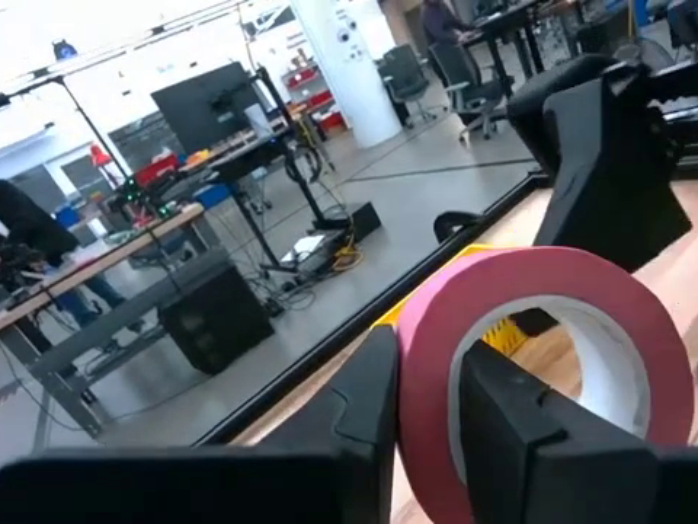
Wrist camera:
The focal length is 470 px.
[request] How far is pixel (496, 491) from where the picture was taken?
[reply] 7.0 cm
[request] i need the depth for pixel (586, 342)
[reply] 11.5 cm
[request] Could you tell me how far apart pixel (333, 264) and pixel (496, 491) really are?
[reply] 323.8 cm
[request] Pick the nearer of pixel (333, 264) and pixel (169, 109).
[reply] pixel (169, 109)
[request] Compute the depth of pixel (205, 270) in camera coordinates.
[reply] 263.2 cm
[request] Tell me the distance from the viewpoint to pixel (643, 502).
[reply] 3.6 cm
